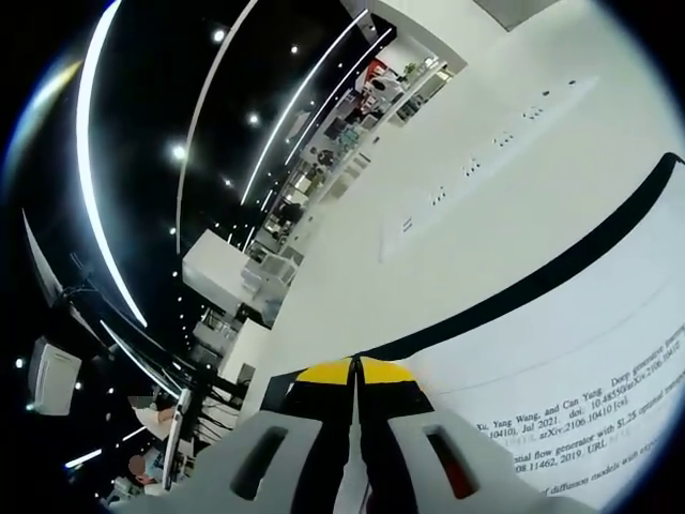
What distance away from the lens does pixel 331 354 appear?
0.647ft

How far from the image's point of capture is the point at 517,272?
0.274 ft

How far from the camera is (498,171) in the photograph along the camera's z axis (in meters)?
0.129

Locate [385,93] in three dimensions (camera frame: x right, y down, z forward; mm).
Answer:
(637, -3060, 3248)

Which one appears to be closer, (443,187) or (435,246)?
(435,246)

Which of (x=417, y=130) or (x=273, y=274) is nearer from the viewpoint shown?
(x=417, y=130)

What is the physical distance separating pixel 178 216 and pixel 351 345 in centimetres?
415.2

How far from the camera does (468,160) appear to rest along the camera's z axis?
175 mm

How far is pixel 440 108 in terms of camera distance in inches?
14.34

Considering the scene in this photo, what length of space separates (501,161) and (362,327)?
0.173 meters

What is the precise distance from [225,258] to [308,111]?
394.6 cm

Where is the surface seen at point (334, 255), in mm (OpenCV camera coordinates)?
(-29, -12, 397)

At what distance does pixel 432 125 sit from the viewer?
13.45 inches

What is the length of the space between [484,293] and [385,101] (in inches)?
175.78

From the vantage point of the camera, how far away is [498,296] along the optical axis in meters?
0.087

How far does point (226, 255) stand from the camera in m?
4.120

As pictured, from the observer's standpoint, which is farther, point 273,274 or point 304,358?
point 273,274
